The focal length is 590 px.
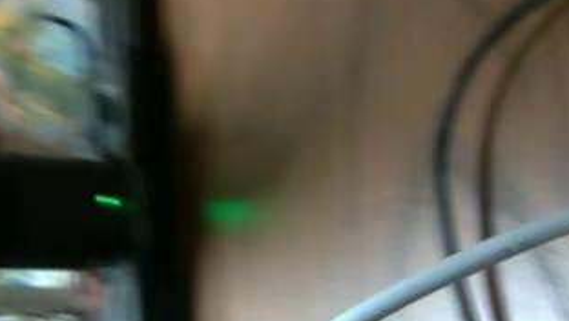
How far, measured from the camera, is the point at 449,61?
19.7cm

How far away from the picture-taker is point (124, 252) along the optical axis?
1.002ft

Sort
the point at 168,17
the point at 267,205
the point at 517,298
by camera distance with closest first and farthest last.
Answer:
the point at 517,298
the point at 267,205
the point at 168,17

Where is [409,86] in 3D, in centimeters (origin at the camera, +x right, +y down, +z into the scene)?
(4.3, -2.5, 20.8)

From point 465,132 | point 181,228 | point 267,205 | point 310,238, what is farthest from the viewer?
point 181,228

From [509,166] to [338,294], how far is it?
3.21 inches

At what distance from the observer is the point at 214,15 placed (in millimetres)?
325

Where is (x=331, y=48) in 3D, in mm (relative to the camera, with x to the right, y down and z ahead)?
(18, -45, 244)

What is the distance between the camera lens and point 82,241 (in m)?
0.295

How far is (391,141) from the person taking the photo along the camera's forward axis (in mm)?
212

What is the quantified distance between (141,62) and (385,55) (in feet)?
0.584

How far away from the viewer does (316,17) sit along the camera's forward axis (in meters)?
0.254

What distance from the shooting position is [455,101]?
0.631 feet

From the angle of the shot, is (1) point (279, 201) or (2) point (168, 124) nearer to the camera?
(1) point (279, 201)

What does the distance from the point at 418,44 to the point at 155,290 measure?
17.9cm

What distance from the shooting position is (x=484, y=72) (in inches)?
7.30

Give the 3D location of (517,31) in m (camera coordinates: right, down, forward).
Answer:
(0.068, -0.037, 0.179)

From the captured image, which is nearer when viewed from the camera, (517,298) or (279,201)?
(517,298)

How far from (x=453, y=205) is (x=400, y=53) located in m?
0.059

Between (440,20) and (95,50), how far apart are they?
0.252m

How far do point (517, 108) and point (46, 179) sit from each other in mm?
218

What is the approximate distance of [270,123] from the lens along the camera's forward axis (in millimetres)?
271

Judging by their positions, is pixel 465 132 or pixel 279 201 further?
pixel 279 201
